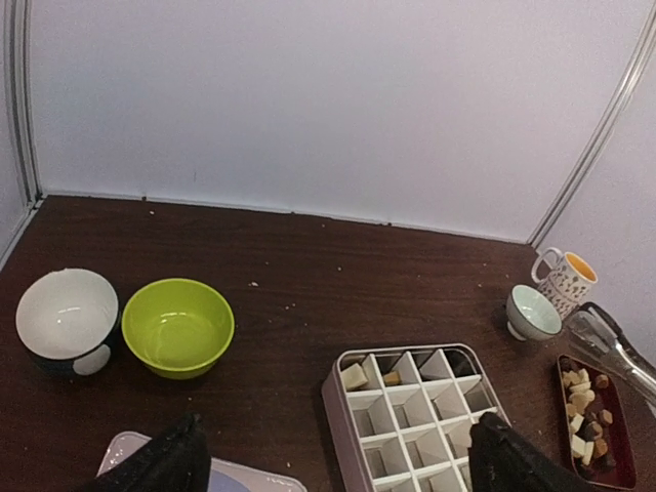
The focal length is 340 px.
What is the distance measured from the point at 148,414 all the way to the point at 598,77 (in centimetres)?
103.2

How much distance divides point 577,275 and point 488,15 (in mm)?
493

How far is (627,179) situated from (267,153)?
83.4 cm

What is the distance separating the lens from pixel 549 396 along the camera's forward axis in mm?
439

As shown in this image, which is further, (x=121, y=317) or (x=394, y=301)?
(x=394, y=301)

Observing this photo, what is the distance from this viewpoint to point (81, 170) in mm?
464

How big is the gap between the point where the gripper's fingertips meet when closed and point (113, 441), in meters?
0.263

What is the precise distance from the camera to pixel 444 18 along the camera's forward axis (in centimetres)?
45.8

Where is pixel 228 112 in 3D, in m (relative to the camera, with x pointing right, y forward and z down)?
(-0.169, 0.486, -0.223)

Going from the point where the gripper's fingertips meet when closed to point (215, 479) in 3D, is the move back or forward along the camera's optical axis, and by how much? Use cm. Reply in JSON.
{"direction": "forward", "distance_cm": 14.7}

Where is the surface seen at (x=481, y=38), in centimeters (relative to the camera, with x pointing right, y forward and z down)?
(25.4, 49.0, -38.4)

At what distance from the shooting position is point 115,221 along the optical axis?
1.468ft

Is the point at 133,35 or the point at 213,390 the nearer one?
the point at 213,390

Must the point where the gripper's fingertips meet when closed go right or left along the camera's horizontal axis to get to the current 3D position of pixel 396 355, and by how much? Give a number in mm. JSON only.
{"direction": "right", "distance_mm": 64}

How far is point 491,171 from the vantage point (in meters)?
0.694

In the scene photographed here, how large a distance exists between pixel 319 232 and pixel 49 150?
499 mm

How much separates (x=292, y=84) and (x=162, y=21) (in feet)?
0.733

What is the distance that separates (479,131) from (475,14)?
0.768 feet

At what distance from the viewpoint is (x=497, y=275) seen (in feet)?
2.196

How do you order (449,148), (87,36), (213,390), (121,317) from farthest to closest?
1. (449,148)
2. (87,36)
3. (213,390)
4. (121,317)

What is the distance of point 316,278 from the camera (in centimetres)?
49.3

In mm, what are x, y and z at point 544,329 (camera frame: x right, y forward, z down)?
(356, 511, 126)

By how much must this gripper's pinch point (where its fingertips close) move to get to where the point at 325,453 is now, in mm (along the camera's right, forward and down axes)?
(-13, 206, 139)

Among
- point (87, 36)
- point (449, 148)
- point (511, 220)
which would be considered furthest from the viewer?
point (511, 220)

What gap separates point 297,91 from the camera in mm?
493

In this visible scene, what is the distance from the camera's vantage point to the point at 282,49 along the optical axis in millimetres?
443

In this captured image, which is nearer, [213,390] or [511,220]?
[213,390]
